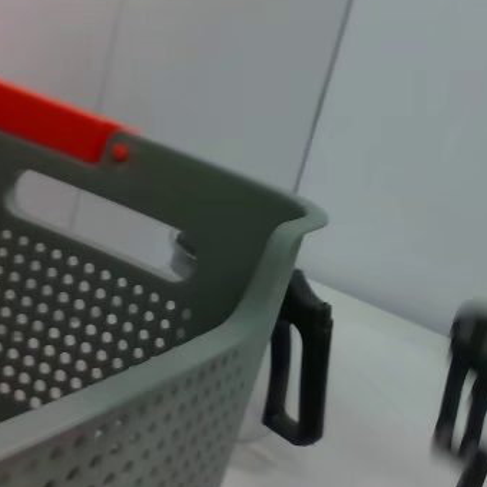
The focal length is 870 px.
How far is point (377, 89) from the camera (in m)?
0.955
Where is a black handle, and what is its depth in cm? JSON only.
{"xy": [304, 312], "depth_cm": 53.8}
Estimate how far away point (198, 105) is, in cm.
76.2
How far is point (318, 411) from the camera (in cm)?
55.2
